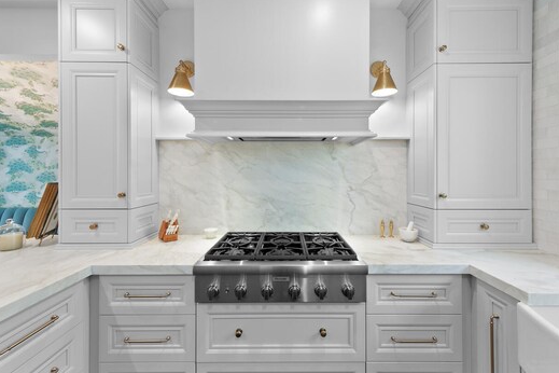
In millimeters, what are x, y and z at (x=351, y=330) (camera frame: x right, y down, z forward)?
(369, 732, 1659)

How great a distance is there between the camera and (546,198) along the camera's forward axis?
1821 mm

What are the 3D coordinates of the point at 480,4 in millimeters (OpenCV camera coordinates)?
(1208, -1089, 1898)

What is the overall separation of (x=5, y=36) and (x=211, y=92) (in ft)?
5.51

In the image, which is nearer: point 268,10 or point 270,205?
point 268,10

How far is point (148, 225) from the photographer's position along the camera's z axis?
2.25m

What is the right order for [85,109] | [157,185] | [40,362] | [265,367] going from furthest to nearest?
[157,185]
[85,109]
[265,367]
[40,362]

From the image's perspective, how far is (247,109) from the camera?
1.91m

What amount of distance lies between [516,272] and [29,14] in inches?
134

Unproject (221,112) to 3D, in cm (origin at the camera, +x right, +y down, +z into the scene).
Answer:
(-34, -44, 192)

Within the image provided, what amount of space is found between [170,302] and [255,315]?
17.3 inches

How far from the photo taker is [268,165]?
241 cm

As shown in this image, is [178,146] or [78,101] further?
[178,146]

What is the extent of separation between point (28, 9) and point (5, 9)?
0.16 metres

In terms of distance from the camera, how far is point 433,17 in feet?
6.32

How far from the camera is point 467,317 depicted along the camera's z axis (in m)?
1.66

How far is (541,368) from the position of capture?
3.50ft

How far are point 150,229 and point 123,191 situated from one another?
0.40m

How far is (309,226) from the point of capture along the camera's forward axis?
7.91ft

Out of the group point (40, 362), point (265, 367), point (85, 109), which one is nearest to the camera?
point (40, 362)

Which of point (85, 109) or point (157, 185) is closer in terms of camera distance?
point (85, 109)

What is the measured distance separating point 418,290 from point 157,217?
5.89ft

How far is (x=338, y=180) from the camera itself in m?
2.40
